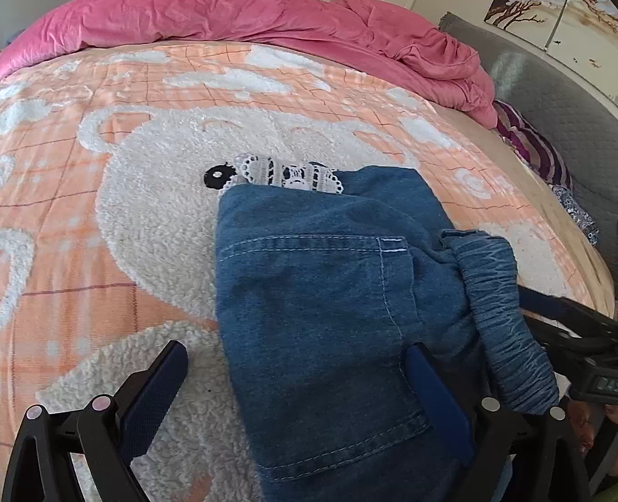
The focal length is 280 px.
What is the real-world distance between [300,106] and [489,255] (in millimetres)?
288

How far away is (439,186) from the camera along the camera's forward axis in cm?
29.2

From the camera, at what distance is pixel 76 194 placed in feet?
0.452

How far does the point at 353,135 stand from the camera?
30.2 cm

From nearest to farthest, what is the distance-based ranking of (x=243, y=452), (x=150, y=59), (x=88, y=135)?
(x=243, y=452)
(x=88, y=135)
(x=150, y=59)

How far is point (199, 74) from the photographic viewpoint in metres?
0.315

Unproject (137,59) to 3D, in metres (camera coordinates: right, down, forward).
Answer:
(-0.289, -0.343, 0.324)

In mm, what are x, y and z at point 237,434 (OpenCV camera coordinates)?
(-29, 75, 93)

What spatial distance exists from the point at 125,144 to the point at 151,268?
0.134 metres

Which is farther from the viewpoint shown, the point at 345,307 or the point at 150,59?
the point at 150,59

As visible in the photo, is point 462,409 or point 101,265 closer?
point 462,409

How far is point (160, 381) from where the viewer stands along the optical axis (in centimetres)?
8.0

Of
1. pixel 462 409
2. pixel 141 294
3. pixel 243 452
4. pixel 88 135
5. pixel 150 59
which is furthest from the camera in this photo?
pixel 150 59

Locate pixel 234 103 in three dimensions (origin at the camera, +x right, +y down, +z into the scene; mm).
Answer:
(-82, -168, 273)

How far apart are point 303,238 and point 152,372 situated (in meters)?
0.081

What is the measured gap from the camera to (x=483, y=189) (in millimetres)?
344

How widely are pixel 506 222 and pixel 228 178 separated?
347mm

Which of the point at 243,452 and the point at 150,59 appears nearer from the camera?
the point at 243,452

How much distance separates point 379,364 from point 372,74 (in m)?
0.782

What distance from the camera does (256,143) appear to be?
0.754 feet

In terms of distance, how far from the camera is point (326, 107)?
0.331m

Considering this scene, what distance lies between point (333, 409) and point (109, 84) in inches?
16.90

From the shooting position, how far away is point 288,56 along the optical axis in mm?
415
